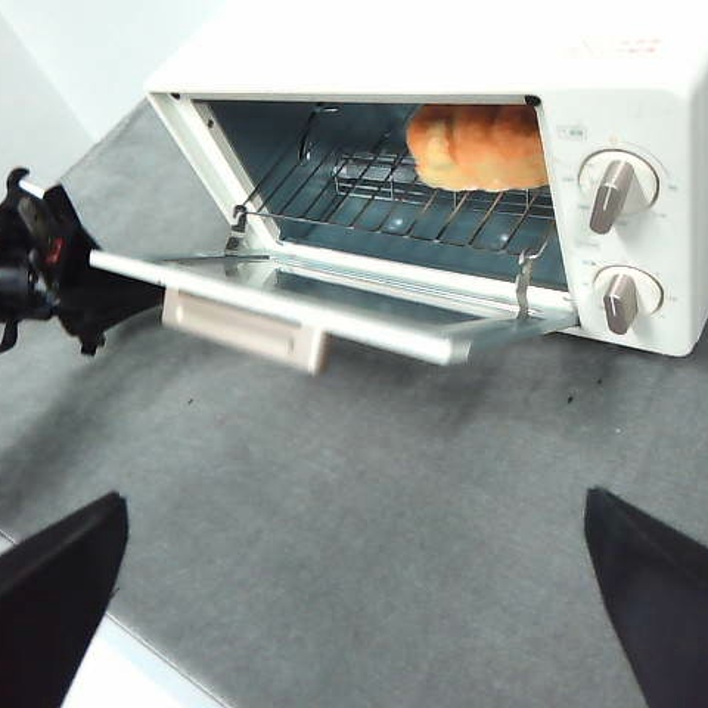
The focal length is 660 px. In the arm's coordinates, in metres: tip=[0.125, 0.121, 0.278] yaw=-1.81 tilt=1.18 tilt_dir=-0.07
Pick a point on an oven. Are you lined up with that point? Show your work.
Oven: at (491, 36)
Going straight down, the gripper lands: below the image
Offset right in the image ≈ 0.054 m
Offset up in the image ≈ 0.281 m
Image right, in the arm's axes = (cos(yaw), sin(yaw)) = (cos(-1.81), sin(-1.81)) = (-0.237, -0.972)
Image up, in the arm's axes = (-sin(yaw), cos(yaw)) = (0.972, -0.237)
Move = offset right · image right + offset up · image up = 0.054 · (-0.237, -0.972) + 0.281 · (0.972, -0.237) = (0.260, -0.119) m
Goal = tip + move = (0.125, 0.121) + (0.260, -0.119) = (0.385, 0.002) m
Distance to move = √(0.260² + (-0.119)²) = 0.286 m
Lined up (within 0.02 m)? 0.286 ≥ 0.02, so no
